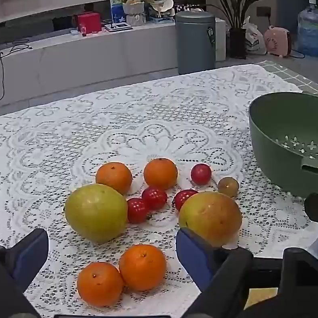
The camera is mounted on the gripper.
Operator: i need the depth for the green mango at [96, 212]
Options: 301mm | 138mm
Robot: 301mm
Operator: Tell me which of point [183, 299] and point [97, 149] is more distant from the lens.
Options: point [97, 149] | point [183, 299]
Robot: point [97, 149]
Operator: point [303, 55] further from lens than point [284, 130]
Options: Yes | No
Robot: Yes
